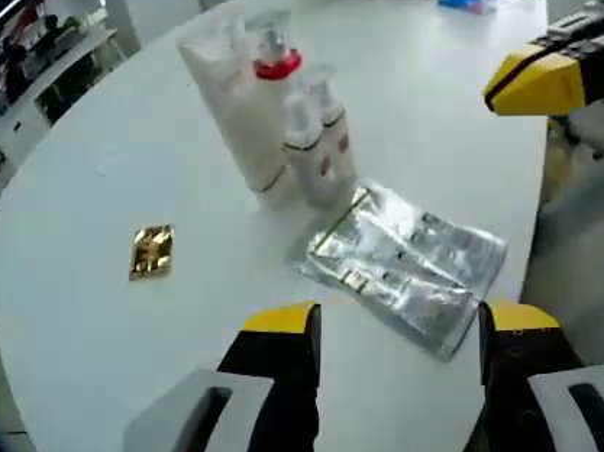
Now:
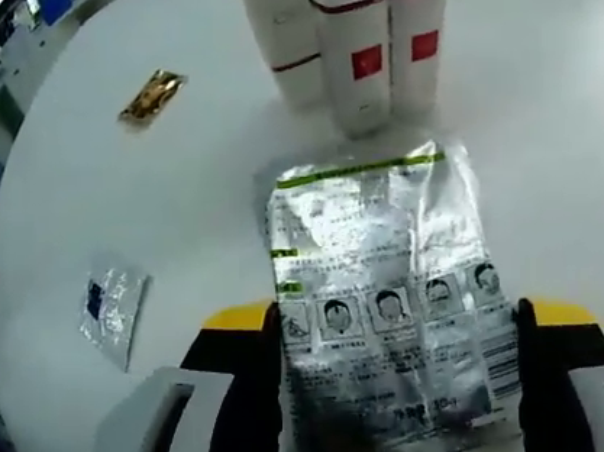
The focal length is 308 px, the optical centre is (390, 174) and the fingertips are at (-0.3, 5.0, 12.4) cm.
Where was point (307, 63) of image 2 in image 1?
[277, 179]
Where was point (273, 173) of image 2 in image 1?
[301, 249]
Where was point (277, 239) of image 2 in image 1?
[336, 273]
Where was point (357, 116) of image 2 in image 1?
[328, 195]
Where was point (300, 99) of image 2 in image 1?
[277, 201]
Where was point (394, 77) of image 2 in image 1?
[334, 166]
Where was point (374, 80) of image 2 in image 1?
[329, 172]
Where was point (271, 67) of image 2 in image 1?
[258, 190]
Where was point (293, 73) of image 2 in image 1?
[273, 188]
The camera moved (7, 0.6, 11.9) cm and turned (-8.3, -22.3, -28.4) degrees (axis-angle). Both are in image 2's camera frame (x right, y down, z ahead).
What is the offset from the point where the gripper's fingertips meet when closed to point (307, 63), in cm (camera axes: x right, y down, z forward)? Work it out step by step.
Match in image 1: (277, 179)
Lens distortion: small
Without the rotation = (277, 179) rotated by (8.3, 22.3, 28.4) degrees = (418, 113)
Parallax in x = 418 - 307 = 111 px
Pixels from centre = 418 - 390 = 28 px
Depth = (focal length * move right - pixels from centre * move ahead) / parallax = (308 * 7 - 28 * 11.9) / 111 = (2156 - 333.2) / 111 = 1822.8 / 111 = 16.4 cm
Right of the camera: about -4.8 cm
Down from the camera: about -6.5 cm
Offset = (right, down, depth) - fingertips = (-4.8, -6.5, 16.4) - (-0.3, 5.0, 12.4) = (-4.5, -11.5, 4.0) cm
Between the fingers? no
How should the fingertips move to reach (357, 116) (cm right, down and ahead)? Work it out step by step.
Match in image 1: (328, 195)
Lens distortion: small
Without the rotation = (328, 195) rotated by (8.3, 22.3, 28.4) degrees = (453, 149)
Parallax in x = 453 - 357 = 96 px
Pixels from centre = 453 - 390 = 63 px
Depth = (focal length * move right - pixels from centre * move ahead) / parallax = (308 * 7 - 63 * 11.9) / 96 = (2156 - 749.7) / 96 = 1406.3 / 96 = 14.6 cm
Right of the camera = (x - centre x) * depth / focal length = (357 - 390) * 14.6 / 308 = -1.6 cm
Down from the camera = (y - centre y) * depth / focal length = (116 - 174) * 14.6 / 308 = -2.7 cm
Offset = (right, down, depth) - fingertips = (-1.6, -2.7, 14.6) - (-0.3, 5.0, 12.4) = (-1.3, -7.7, 2.2) cm
Between the fingers? no
